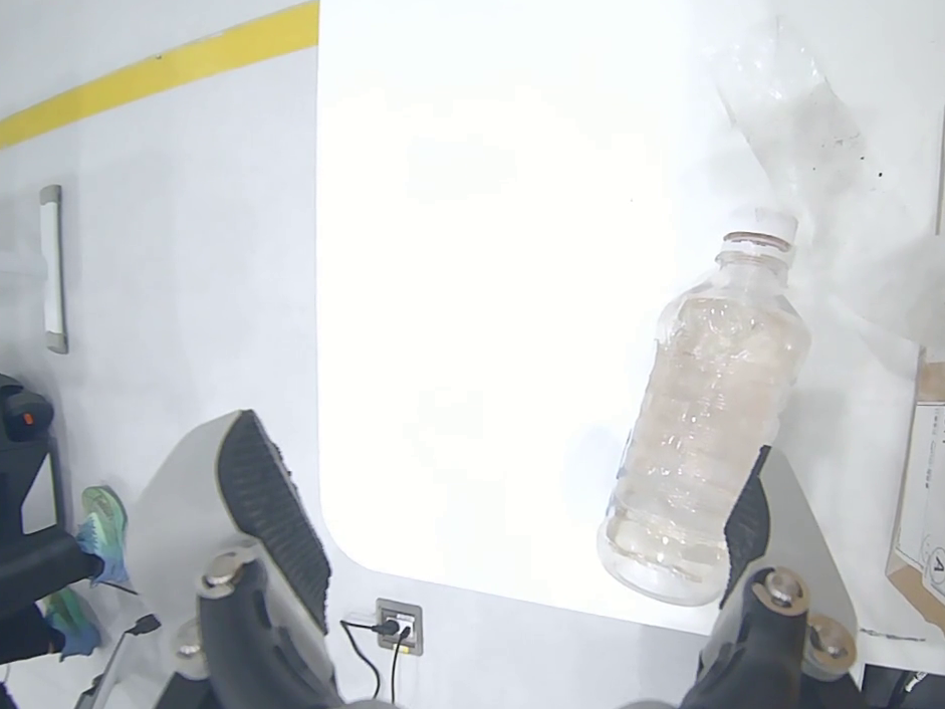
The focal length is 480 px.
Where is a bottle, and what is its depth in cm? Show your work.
Pixel: (729, 339)
Edge pixels: (644, 592), (776, 212)
Apparent size = sqrt((776 - 644)^2 + (592 - 212)^2) = 402 px
Actual size: about 17.8 cm
Depth = focal length * actual size / apparent size = 480 * 17.8 / 402 = 21.3 cm
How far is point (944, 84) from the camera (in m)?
0.21
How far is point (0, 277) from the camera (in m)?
1.39
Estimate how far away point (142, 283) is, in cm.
120.1
